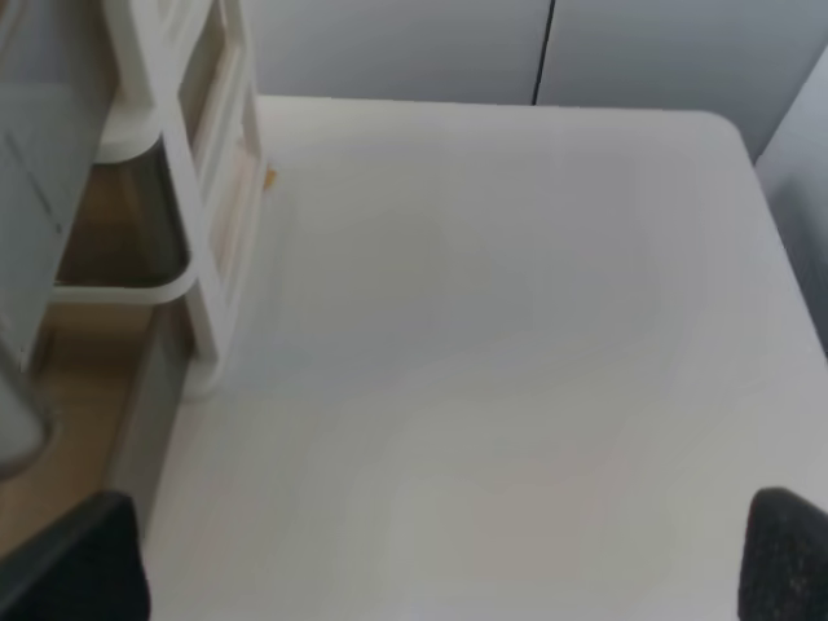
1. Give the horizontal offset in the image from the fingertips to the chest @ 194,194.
101 mm left
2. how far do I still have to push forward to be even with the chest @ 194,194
278 mm
